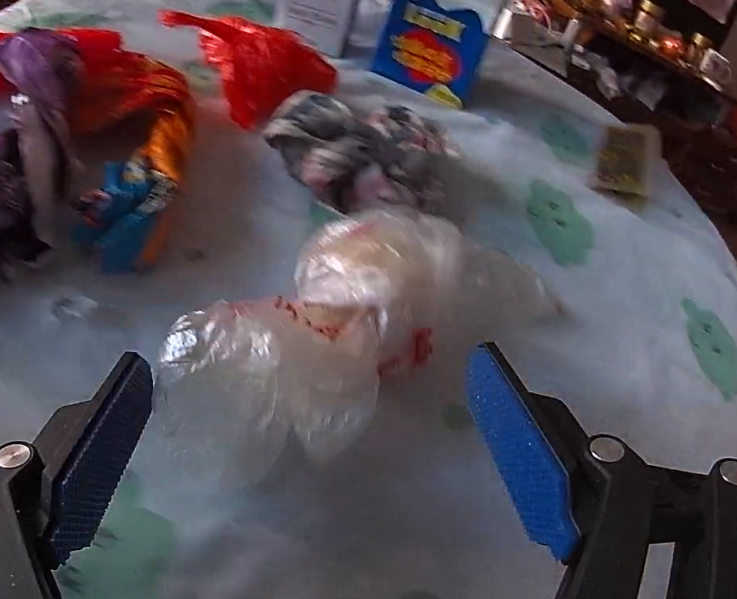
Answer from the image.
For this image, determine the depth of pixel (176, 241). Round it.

Close to 18 centimetres.

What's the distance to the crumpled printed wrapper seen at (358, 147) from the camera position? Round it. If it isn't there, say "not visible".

Approximately 21 centimetres.

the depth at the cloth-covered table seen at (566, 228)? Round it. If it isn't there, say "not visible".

Roughly 26 centimetres from the viewpoint.

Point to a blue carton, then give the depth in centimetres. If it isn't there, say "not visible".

(438, 28), 29 centimetres

